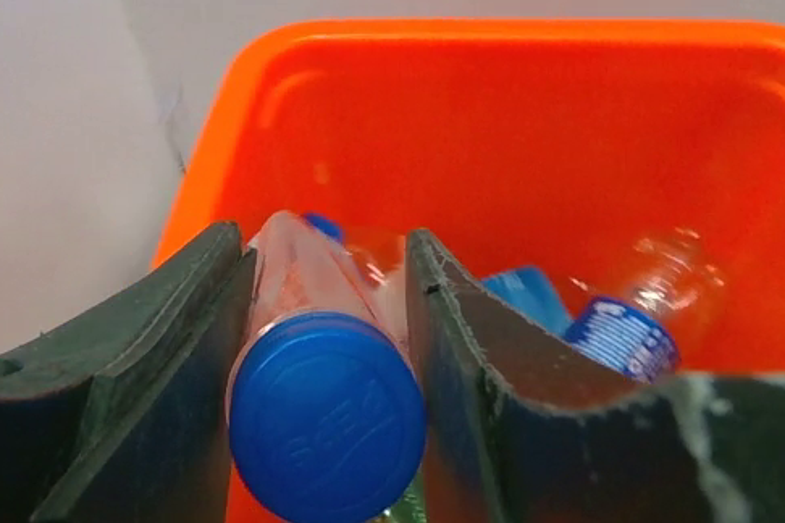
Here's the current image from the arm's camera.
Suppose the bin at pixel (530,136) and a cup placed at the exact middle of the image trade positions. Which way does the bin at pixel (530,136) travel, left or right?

Left

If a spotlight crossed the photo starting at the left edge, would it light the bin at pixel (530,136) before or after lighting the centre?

After

